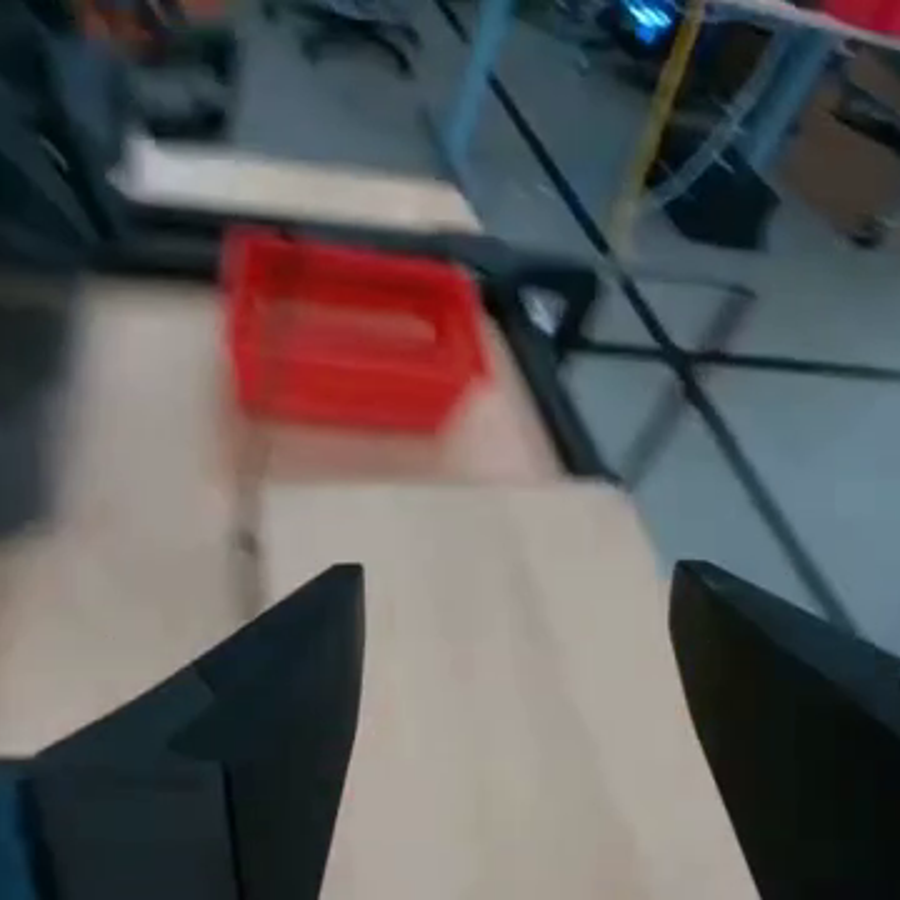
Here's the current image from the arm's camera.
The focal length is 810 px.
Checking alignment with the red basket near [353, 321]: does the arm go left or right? left
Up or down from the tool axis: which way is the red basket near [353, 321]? down
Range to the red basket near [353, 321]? ~52.9 cm
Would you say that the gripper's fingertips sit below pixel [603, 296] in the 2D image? yes
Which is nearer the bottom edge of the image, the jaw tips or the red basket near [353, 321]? the jaw tips
